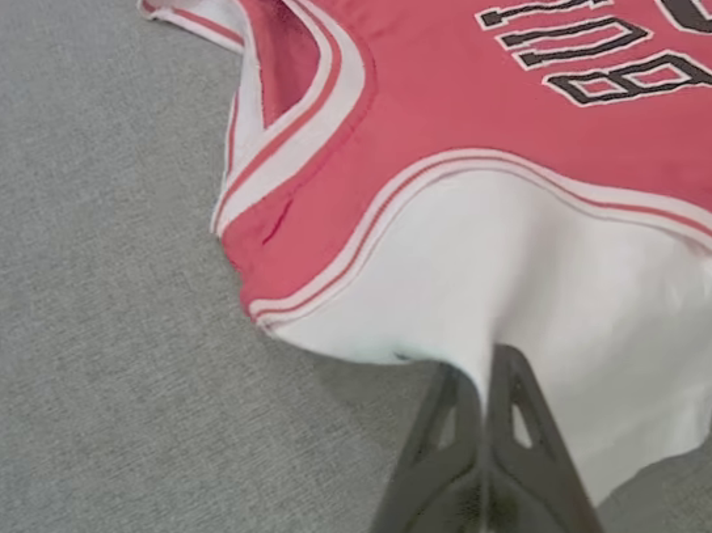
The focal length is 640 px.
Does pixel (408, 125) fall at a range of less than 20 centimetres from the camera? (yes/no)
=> no
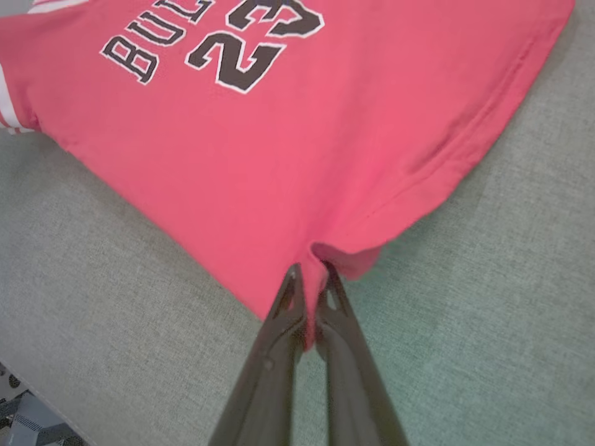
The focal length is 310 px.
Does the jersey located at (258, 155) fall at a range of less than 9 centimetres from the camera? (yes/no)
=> no
